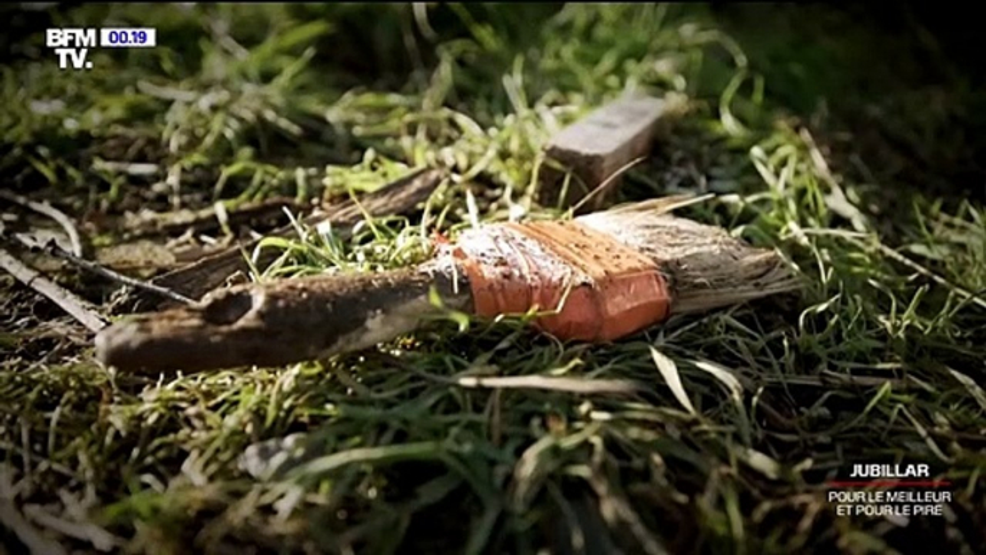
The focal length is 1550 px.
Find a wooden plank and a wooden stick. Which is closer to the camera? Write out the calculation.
Wooden plank: at (598, 150), depth ≈ 72.1 cm
Wooden stick: at (459, 289), depth ≈ 59.6 cm
Depths: 59.6 < 72.1
Answer: wooden stick
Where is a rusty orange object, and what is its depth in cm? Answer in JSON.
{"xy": [564, 279], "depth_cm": 59.9}
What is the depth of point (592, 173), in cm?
71.6
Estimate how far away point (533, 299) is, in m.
0.600
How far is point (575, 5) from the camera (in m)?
0.923
